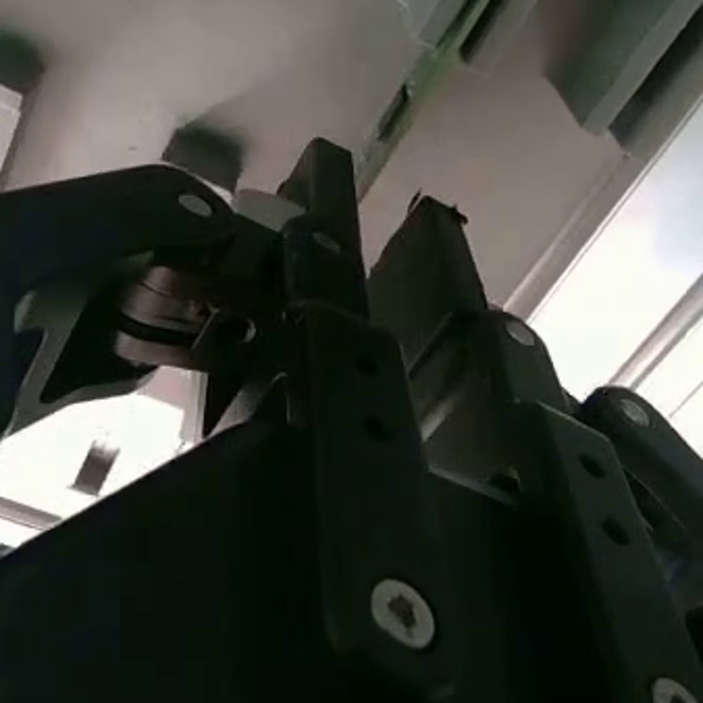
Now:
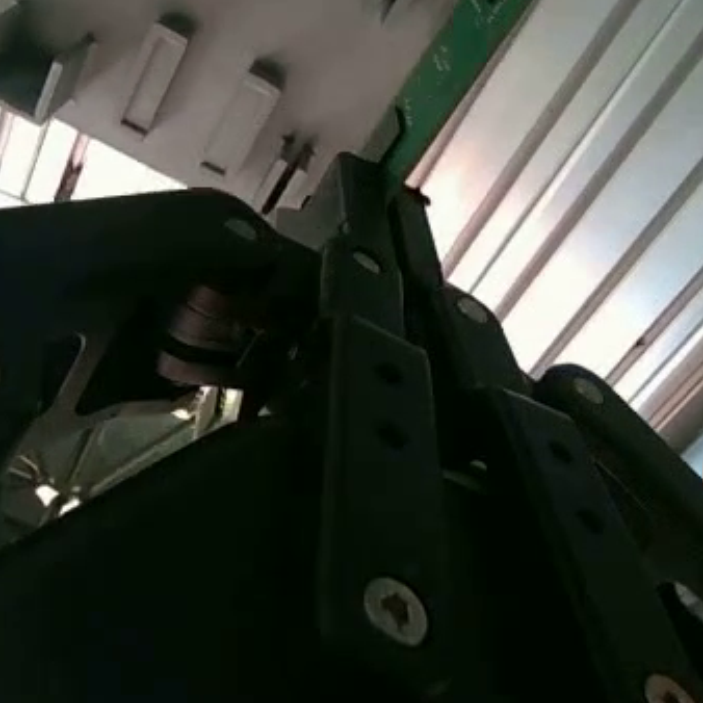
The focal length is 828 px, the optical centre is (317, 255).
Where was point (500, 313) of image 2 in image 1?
hidden
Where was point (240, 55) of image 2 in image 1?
[143, 118]
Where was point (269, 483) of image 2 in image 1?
on the gripper
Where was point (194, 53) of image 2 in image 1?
[45, 116]
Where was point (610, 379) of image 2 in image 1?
out of view
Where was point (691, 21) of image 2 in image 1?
out of view
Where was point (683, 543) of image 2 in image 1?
on the gripper
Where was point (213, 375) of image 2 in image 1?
on the gripper
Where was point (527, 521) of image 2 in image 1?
on the gripper
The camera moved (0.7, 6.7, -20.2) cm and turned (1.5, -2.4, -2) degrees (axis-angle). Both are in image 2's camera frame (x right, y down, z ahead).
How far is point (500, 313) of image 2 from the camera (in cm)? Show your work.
In image 1: hidden, so can't triangulate
Depth ≈ 45.3 cm
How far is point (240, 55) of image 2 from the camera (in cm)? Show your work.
In image 1: (143, 118)
Lens distortion: small
Without the rotation = (143, 118) rotated by (-1.5, 2.4, 2) degrees = (184, 136)
Shift in y = 136 - 55 = 81 px
Pixels from centre = 136 - 255 = -119 px
Depth = (focal length · move down - pixels from centre · move ahead) / shift = (828 · 6.7 - (-119) · (-20.2)) / 81 = (5547.6 - 2403.8) / 81 = 3143.8 / 81 = 38.8 cm
